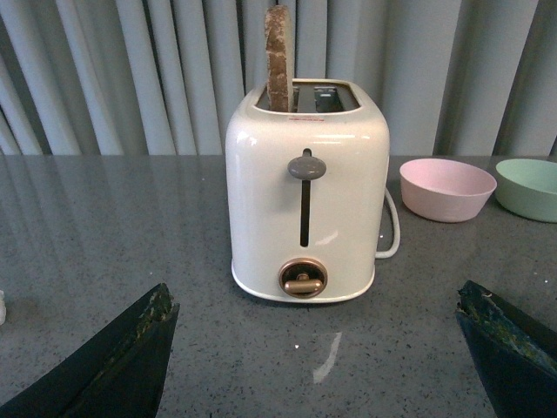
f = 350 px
Is the pale pink round bowl at (444, 199) leftwards compared to the claw? Yes or no? -> No
from the fingertips, is the toaster at (306, 169) under 71 millimeters away
Yes or no? -> No
The green bowl at (520, 198): nearer than 200 millimeters to the end effector's fingertips? Yes or no? -> No
